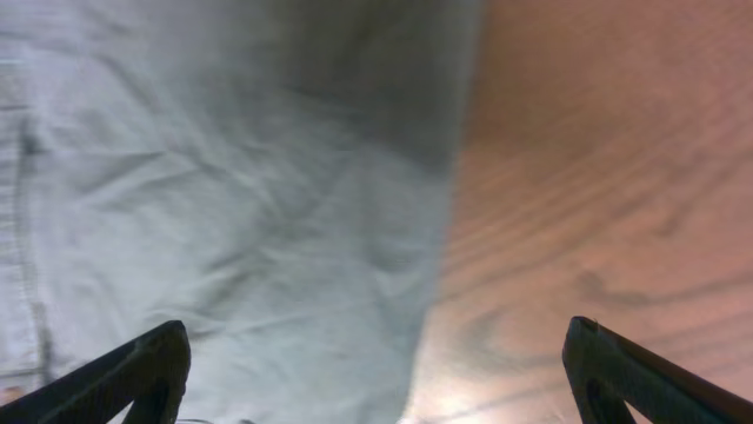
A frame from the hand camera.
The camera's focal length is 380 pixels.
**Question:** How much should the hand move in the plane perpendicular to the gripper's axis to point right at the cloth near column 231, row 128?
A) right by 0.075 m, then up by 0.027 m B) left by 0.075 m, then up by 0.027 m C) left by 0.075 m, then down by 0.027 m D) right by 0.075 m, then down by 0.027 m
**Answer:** B) left by 0.075 m, then up by 0.027 m

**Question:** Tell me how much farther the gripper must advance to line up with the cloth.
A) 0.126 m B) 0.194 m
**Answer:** A) 0.126 m

